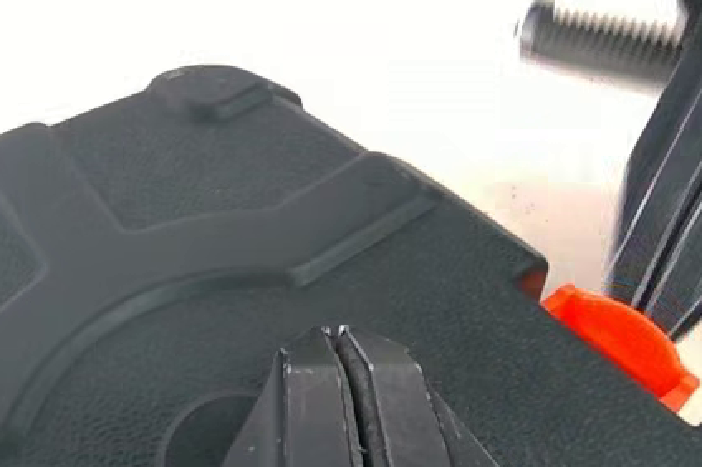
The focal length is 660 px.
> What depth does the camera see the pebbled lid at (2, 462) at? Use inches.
Roughly 4.0in.
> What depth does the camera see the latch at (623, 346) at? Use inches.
Roughly 4.5in.
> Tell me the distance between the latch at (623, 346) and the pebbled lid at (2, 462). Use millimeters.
Approximately 106mm.
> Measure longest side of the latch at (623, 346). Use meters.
Somewhere around 0.029m.
